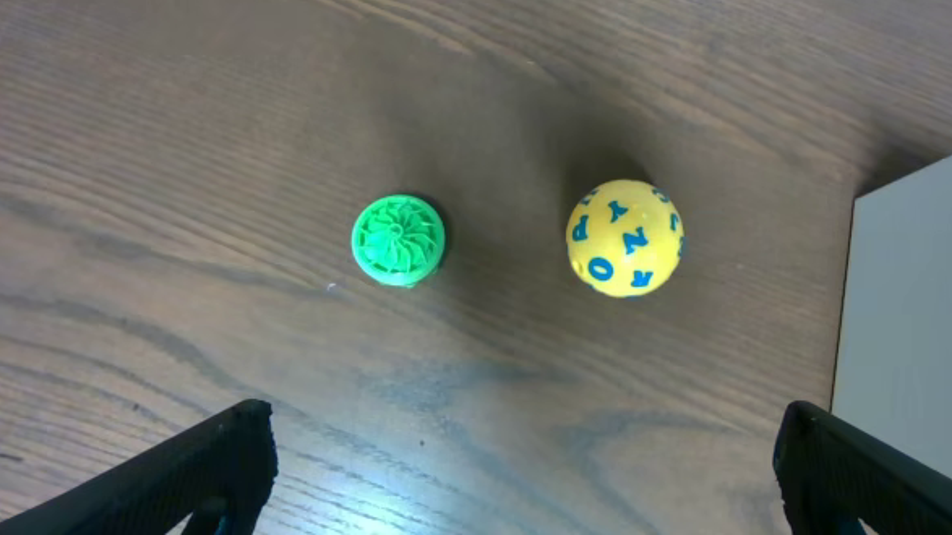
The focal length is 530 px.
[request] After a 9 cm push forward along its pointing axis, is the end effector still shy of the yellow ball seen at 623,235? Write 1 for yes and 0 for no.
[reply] 1
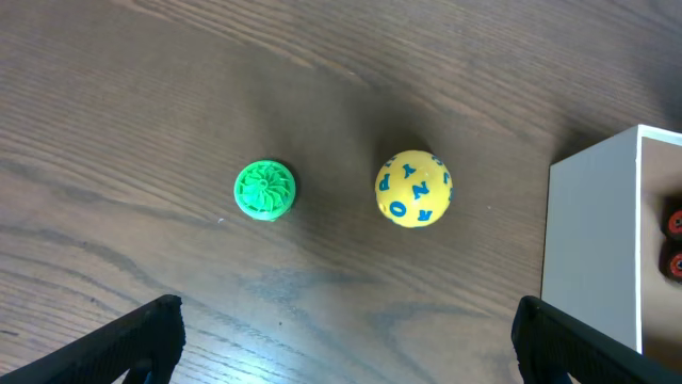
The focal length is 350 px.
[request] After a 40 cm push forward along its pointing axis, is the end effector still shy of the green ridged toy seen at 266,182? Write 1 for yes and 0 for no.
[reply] 0
